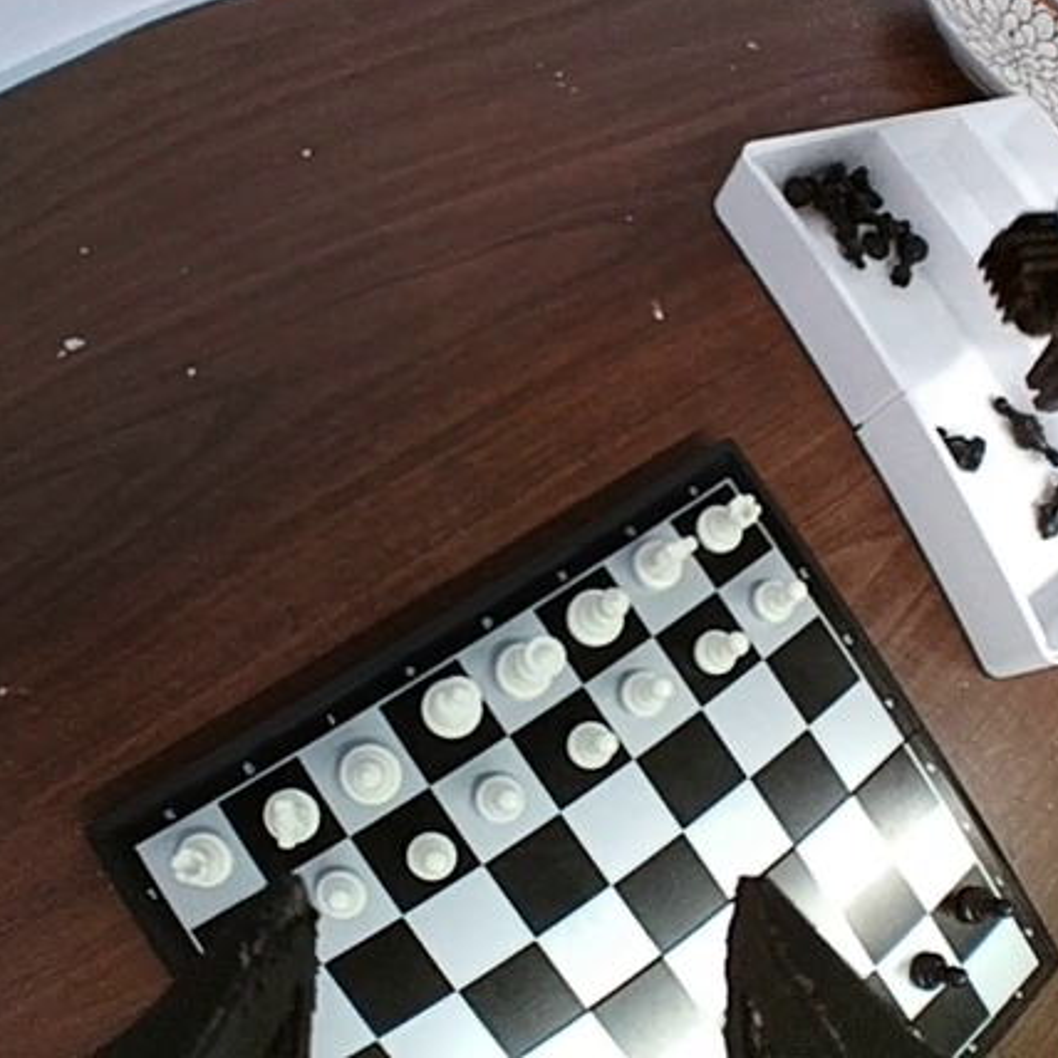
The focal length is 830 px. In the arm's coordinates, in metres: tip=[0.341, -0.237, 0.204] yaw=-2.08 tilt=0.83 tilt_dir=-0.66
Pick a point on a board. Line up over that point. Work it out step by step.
Board: at (573, 932)
Where the gripper would land: (435, 855)
Offset right in the picture ≈ 0.047 m
Offset up in the picture ≈ -0.027 m
Picture right, in the arm's axes = (cos(yaw), sin(yaw)) = (cos(-2.08), sin(-2.08)) = (-0.487, -0.873)
Picture up, in the arm's axes = (-sin(yaw), cos(yaw)) = (0.873, -0.487)
Move = offset right × picture right + offset up × picture up = 0.047 × (-0.487, -0.873) + (-0.027) × (0.873, -0.487) = (-0.046, -0.028) m
Goal = tip + move = (0.341, -0.237) + (-0.046, -0.028) = (0.295, -0.265) m
Distance to move = √((-0.046)² + (-0.028)²) = 0.054 m
Lined up already (within 0.02 m)? 0.054 ≥ 0.02, so no
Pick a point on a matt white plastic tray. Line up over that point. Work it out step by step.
Matt white plastic tray: at (880, 358)
Where the gripper would land: (435, 855)
Offset right in the picture ≈ 0.177 m
Offset up in the picture ≈ 0.190 m
Picture right, in the arm's axes = (cos(yaw), sin(yaw)) = (cos(-2.08), sin(-2.08)) = (-0.487, -0.873)
Picture up, in the arm's axes = (-sin(yaw), cos(yaw)) = (0.873, -0.487)
Move = offset right × picture right + offset up × picture up = 0.177 × (-0.487, -0.873) + 0.190 × (0.873, -0.487) = (0.080, -0.247) m
Goal = tip + move = (0.341, -0.237) + (0.080, -0.247) = (0.421, -0.484) m
Distance to move = √(0.080² + (-0.247)²) = 0.260 m
Lined up already (within 0.02 m)? 0.260 ≥ 0.02, so no
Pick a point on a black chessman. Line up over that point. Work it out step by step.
Black chessman: at (1029, 437)
Where the gripper would land: (435, 855)
Offset right in the picture ≈ 0.286 m
Offset up in the picture ≈ 0.179 m
Picture right, in the arm's axes = (cos(yaw), sin(yaw)) = (cos(-2.08), sin(-2.08)) = (-0.487, -0.873)
Picture up, in the arm's axes = (-sin(yaw), cos(yaw)) = (0.873, -0.487)
Move = offset right × picture right + offset up × picture up = 0.286 × (-0.487, -0.873) + 0.179 × (0.873, -0.487) = (0.017, -0.337) m
Goal = tip + move = (0.341, -0.237) + (0.017, -0.337) = (0.358, -0.574) m
Distance to move = √(0.017² + (-0.337)²) = 0.337 m
Lined up already (within 0.02 m)? 0.337 ≥ 0.02, so no
